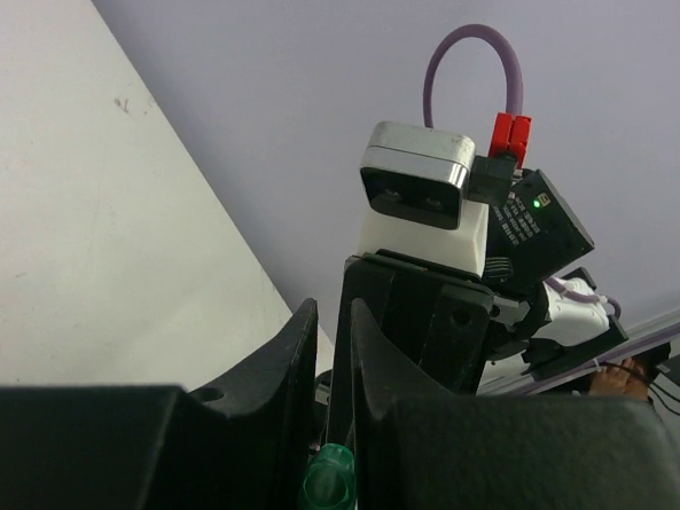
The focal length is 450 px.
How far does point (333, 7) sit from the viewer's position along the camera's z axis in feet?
2.287

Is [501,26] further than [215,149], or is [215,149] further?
[215,149]

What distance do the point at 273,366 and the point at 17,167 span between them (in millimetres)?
473

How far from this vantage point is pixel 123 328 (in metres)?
0.461

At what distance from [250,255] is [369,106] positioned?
322mm

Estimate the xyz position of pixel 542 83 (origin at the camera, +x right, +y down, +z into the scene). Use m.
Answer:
(0.308, -0.261, 0.665)

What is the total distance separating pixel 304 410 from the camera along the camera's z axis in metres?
0.106

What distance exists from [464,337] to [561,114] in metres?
0.625

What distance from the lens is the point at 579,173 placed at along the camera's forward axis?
0.692m

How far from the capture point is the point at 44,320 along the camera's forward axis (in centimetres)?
39.0

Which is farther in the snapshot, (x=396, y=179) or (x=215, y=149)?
(x=215, y=149)

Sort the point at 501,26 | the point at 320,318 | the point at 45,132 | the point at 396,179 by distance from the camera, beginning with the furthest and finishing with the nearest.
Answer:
the point at 320,318, the point at 501,26, the point at 45,132, the point at 396,179

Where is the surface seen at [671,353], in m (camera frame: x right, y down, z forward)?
(0.587, 0.175, 0.764)

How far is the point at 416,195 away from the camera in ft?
0.586

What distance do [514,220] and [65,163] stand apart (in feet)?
1.576

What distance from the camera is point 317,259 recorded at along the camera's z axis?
0.820m

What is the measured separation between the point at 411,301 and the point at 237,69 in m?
0.679

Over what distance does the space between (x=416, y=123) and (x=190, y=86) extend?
0.388 meters

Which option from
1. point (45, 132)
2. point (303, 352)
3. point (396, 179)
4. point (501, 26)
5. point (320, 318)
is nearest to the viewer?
point (303, 352)

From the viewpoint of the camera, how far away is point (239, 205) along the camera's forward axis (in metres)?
0.813

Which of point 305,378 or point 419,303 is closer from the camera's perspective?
point 305,378

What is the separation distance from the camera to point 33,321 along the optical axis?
1.252 feet

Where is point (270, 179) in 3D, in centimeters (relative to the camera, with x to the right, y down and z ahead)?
(-12.2, -13.3, 79.1)
